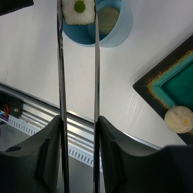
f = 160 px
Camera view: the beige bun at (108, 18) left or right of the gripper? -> I'm going with right.
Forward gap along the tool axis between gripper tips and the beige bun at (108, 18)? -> Roughly 26.9 cm.
